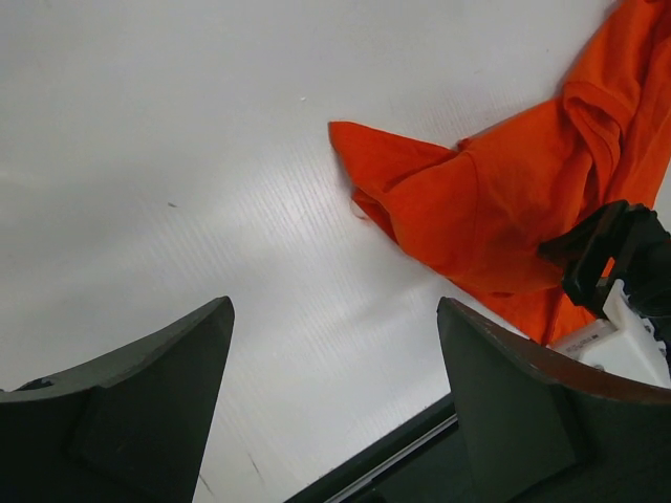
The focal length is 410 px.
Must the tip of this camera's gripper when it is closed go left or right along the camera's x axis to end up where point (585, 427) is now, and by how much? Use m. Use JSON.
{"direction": "right", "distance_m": 0.039}

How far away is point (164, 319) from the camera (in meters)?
0.32

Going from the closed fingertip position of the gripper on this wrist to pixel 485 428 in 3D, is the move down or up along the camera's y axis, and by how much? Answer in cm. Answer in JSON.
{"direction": "down", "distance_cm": 2.5}

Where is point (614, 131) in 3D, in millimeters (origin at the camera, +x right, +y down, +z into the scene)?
(268, -123, 394)

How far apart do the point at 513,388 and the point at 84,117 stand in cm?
32.7

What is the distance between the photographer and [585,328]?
268 millimetres

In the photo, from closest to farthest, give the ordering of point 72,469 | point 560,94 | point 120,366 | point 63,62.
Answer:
point 72,469, point 120,366, point 63,62, point 560,94

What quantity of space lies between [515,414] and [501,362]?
0.038ft

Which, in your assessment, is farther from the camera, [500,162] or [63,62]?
[500,162]

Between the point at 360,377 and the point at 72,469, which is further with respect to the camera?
the point at 360,377

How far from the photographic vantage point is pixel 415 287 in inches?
15.01

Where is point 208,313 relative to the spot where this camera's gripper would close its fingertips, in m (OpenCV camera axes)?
(-0.037, 0.000, -0.025)

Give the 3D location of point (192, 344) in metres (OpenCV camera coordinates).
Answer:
(-0.039, 0.023, 0.110)

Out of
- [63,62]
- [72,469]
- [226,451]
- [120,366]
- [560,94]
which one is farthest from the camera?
[560,94]

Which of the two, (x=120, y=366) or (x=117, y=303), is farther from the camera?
(x=117, y=303)

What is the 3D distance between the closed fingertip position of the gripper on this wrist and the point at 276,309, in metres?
0.20

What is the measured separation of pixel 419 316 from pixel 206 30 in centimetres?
29.8

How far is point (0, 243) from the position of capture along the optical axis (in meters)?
0.28

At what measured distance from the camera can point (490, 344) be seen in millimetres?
99

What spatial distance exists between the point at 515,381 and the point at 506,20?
0.41 metres

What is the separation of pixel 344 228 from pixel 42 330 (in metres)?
0.24

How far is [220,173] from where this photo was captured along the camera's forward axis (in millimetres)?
323

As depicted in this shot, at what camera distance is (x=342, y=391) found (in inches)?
14.55

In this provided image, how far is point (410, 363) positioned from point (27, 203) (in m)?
0.33

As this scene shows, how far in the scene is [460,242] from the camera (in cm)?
35.6

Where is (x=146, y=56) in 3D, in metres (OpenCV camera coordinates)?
(-0.141, -0.149, 0.300)

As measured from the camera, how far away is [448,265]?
14.20 inches
